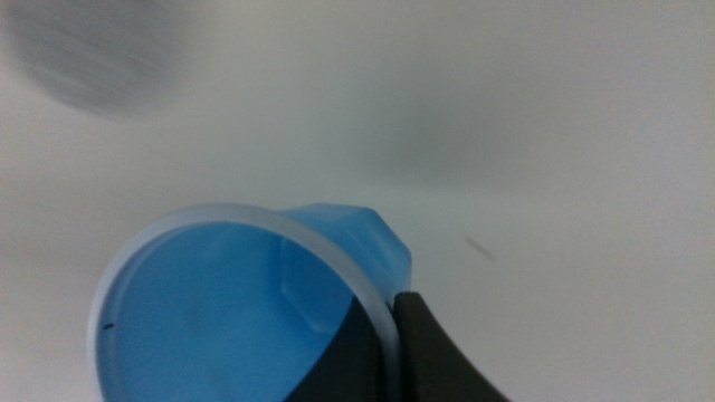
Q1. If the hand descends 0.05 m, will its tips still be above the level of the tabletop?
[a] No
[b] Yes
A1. b

